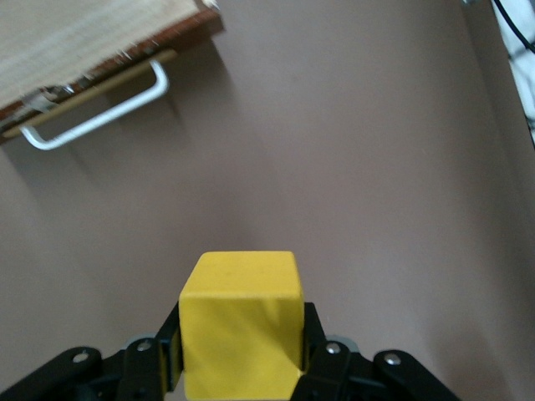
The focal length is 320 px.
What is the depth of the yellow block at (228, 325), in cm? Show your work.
True size ≈ 4.9 cm
Opposite edges: (180, 325), (303, 325)
Size in pixels = 303 - 180 = 123 px
Depth = focal length · true size / size in pixels = 320 · 4.9 / 123 = 12.7 cm
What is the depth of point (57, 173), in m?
0.494
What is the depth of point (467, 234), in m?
0.536
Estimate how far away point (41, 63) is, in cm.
34.9
